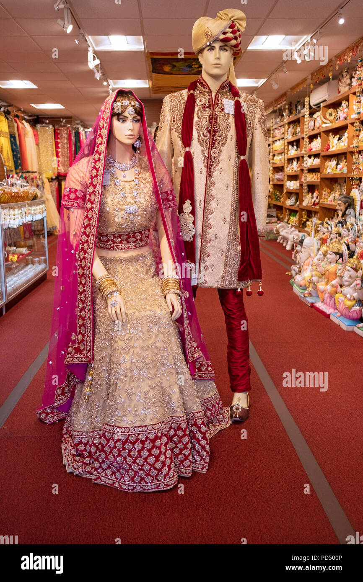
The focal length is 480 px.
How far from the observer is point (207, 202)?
7.54 feet

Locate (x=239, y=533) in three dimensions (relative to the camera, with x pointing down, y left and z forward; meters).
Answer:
(0.81, -0.19, 1.61)

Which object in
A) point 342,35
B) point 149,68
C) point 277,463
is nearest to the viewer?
point 277,463

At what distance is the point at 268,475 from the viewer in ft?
6.37

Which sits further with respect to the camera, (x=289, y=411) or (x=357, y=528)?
(x=289, y=411)

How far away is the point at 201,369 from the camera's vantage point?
2.21 meters

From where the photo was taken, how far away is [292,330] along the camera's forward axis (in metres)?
3.83

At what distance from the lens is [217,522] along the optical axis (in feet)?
5.47

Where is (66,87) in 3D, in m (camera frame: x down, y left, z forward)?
(-3.59, 2.03, 8.49)

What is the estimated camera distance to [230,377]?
242cm

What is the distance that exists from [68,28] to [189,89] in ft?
10.7

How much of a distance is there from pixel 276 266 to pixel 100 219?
4.94m

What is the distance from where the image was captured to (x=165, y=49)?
6383 millimetres

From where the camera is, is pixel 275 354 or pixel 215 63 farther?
pixel 275 354

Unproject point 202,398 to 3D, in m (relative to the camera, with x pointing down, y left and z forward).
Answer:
(0.50, -0.10, 2.23)

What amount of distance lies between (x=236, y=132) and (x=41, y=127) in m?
10.3

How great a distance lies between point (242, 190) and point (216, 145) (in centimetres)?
24

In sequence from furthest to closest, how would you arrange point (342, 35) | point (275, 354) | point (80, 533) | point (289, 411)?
point (342, 35)
point (275, 354)
point (289, 411)
point (80, 533)

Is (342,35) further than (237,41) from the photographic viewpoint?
Yes

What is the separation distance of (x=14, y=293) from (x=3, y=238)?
2.14 feet

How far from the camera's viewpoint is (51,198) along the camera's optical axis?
10008 mm

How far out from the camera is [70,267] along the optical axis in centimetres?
205

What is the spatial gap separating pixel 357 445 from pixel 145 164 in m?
1.56
